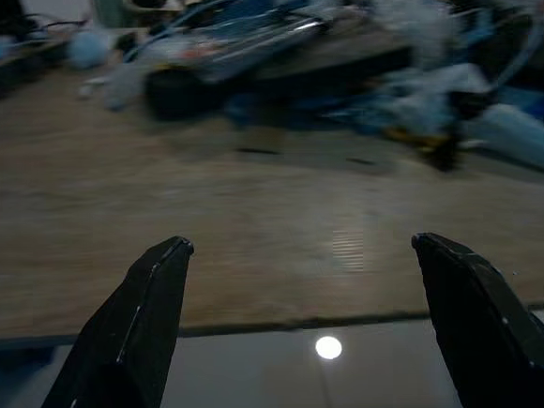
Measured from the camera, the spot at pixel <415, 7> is 0.413 m away.
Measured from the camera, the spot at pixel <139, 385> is 0.070 m away.
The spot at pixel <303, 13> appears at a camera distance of 0.423 m.
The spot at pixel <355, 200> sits 0.285 m from the camera.
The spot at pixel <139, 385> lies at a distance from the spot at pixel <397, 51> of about 0.354 m.
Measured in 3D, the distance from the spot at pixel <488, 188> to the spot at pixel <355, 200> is 0.103 m.
